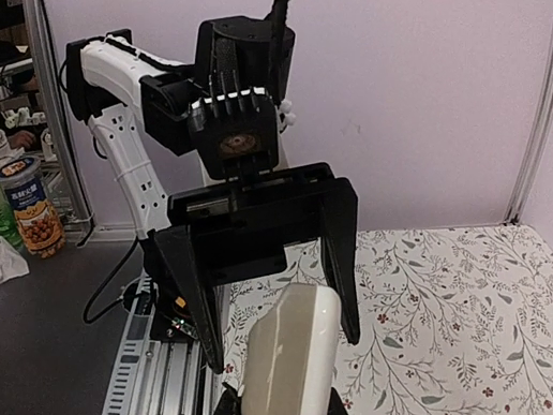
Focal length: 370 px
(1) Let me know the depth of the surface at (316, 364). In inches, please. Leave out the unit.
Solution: 2.9
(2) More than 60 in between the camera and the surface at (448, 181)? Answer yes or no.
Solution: No.
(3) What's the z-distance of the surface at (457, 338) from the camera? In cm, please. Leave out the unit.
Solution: 50.2
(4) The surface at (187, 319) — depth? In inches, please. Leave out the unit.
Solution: 21.1
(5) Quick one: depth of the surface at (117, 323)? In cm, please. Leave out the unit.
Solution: 54.2
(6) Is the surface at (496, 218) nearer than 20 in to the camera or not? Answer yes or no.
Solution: No.
